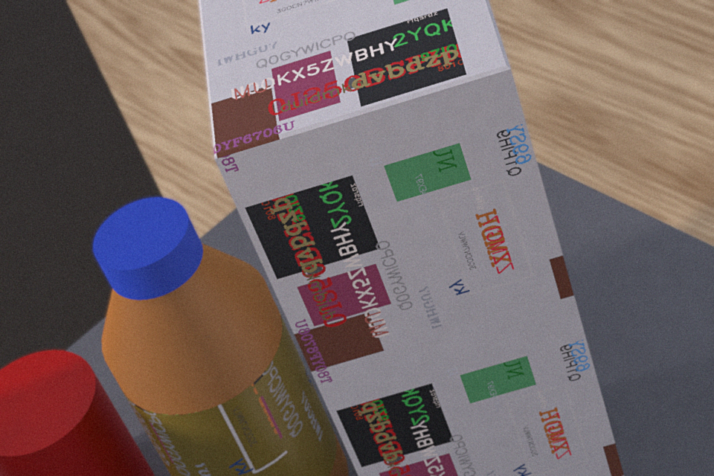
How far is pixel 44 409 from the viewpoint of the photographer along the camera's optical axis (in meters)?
0.560

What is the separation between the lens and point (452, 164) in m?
0.409

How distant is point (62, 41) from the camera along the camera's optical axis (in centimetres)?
100.0

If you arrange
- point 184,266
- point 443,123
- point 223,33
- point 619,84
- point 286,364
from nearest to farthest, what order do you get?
1. point 443,123
2. point 223,33
3. point 184,266
4. point 286,364
5. point 619,84

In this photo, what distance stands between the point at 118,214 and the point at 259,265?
163 mm

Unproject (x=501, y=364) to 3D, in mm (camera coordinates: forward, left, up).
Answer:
(459, -39, -34)

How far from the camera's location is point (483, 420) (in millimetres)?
473

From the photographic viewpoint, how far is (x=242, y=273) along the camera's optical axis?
522 mm

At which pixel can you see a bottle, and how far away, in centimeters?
(206,353), 50.7 centimeters

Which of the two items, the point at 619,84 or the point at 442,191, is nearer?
the point at 442,191

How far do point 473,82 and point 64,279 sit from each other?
0.713 meters

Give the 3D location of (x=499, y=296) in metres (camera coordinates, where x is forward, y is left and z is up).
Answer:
(0.441, -0.037, -0.015)

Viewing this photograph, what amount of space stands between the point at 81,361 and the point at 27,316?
50.5cm

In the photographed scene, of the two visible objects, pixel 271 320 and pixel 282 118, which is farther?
pixel 271 320

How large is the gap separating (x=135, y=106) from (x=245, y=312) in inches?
53.00

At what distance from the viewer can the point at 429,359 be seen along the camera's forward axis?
1.489 ft

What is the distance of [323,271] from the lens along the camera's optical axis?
0.427 meters

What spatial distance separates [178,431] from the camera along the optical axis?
525 millimetres
